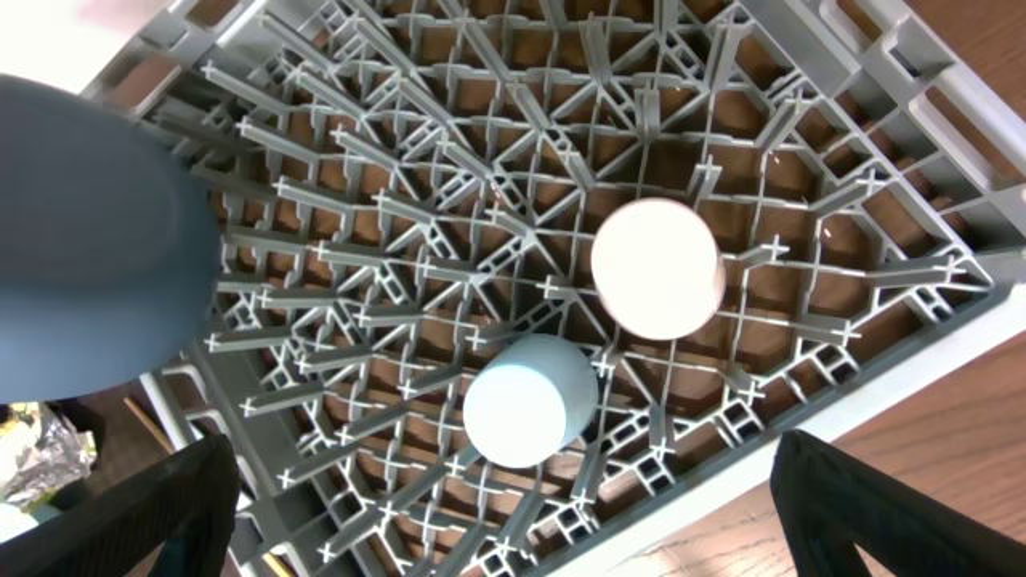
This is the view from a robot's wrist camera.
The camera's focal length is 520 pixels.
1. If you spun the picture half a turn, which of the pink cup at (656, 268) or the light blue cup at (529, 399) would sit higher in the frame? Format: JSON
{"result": "the light blue cup"}
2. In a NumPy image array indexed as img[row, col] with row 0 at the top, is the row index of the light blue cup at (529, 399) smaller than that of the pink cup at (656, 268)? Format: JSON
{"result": "no"}
